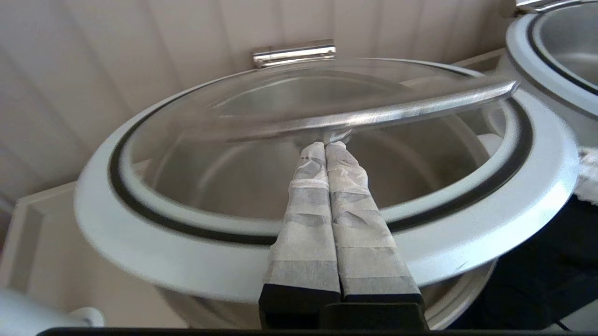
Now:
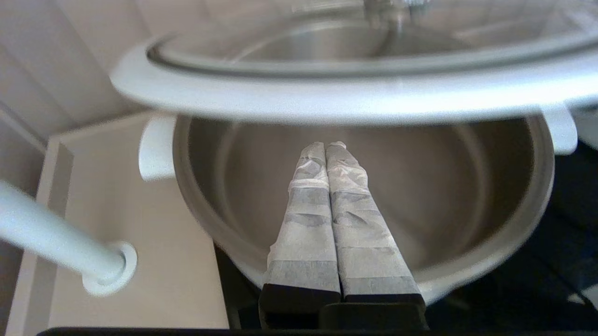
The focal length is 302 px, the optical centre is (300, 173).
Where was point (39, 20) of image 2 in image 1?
[7, 90]
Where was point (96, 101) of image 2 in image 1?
[67, 161]
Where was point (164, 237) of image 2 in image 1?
[134, 298]
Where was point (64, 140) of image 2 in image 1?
[33, 202]
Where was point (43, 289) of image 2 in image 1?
out of view
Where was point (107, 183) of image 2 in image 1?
[76, 244]
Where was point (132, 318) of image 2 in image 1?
out of view
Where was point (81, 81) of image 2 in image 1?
[51, 143]
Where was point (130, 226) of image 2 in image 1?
[99, 289]
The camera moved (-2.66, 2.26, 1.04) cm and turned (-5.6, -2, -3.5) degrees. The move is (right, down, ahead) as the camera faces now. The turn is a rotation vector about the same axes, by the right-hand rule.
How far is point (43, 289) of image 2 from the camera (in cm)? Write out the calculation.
In image 1: out of view, so can't triangulate
Depth ~ 29.2 cm
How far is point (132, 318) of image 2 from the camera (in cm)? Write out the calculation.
In image 1: out of view, so can't triangulate
Depth ~ 28.6 cm
